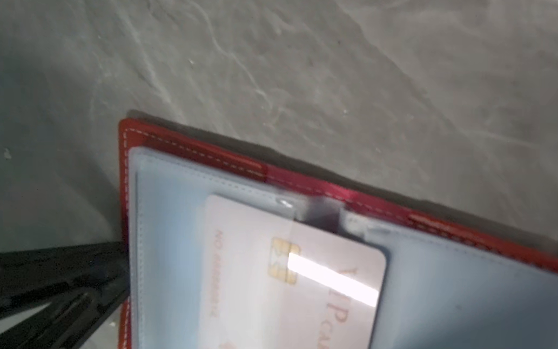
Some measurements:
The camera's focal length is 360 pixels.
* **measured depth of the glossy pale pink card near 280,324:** 10.9 centimeters.
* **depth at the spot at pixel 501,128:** 7.5 centimeters.
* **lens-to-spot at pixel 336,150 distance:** 10.0 centimeters.
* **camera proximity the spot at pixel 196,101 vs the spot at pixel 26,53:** The spot at pixel 196,101.
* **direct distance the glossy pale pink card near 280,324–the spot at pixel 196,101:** 6.8 centimeters.
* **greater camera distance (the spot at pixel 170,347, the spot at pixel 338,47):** The spot at pixel 170,347.
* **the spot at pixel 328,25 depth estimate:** 9.6 centimeters.
